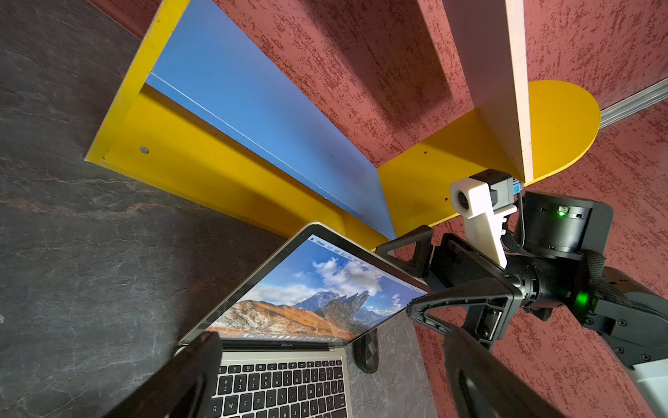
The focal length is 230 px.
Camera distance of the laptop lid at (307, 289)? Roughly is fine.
27 cm

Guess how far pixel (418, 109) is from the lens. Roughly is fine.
60 cm

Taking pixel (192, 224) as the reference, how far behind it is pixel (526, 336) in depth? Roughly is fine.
33 cm

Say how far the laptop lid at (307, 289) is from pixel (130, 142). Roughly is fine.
28 cm

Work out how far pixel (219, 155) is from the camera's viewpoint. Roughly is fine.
40 cm

